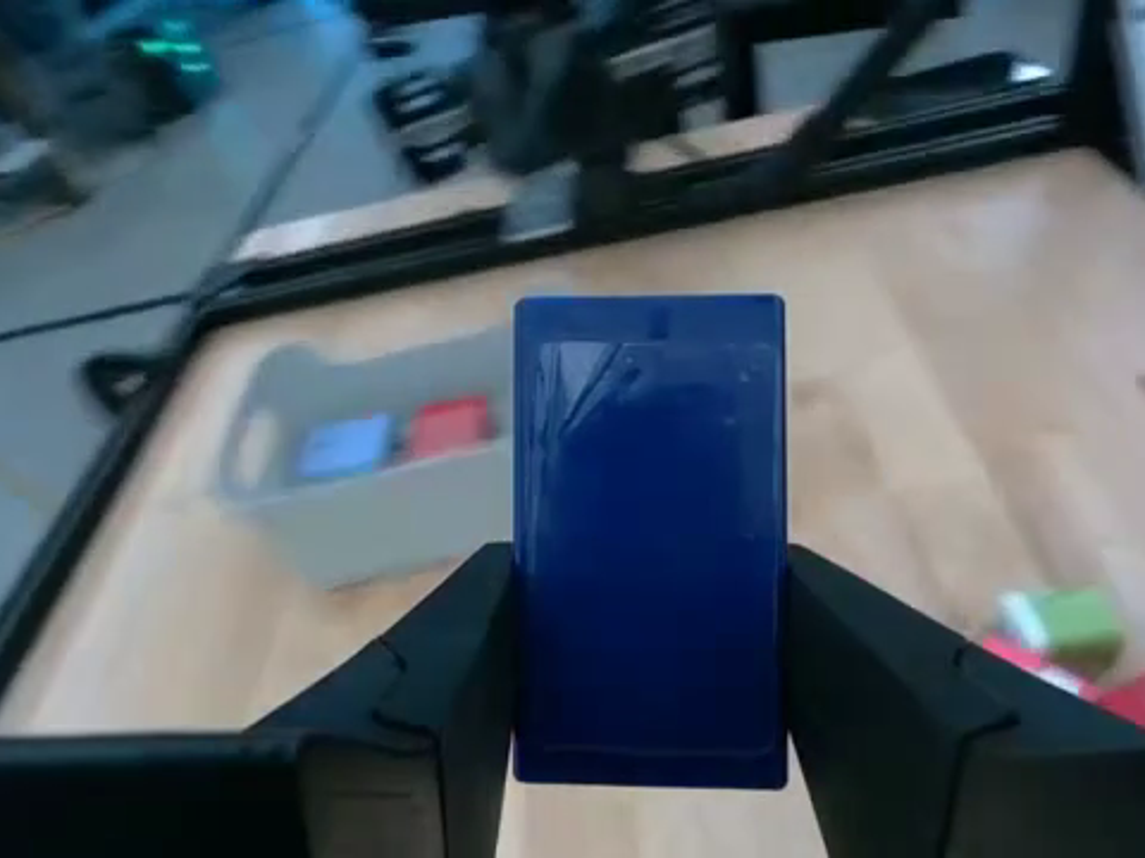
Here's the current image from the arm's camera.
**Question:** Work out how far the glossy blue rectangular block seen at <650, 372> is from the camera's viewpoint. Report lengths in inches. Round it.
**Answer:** Looks like 4 inches.

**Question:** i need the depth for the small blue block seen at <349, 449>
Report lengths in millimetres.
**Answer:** I'd say 469 millimetres.

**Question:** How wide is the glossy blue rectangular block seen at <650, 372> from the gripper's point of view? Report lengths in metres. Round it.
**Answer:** Probably around 0.03 metres.

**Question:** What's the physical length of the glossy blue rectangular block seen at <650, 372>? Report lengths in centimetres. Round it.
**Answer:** I'd put the glossy blue rectangular block seen at <650, 372> at 6 centimetres.

